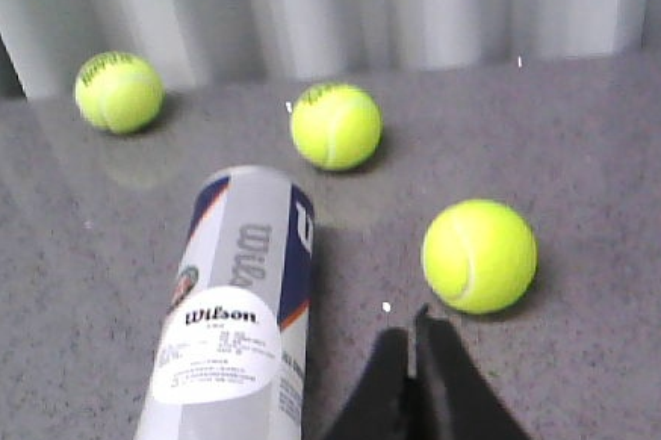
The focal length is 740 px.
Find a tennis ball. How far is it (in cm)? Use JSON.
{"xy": [477, 245], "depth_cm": 41.5}
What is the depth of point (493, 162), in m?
0.570
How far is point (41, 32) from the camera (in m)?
0.677
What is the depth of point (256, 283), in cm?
38.7
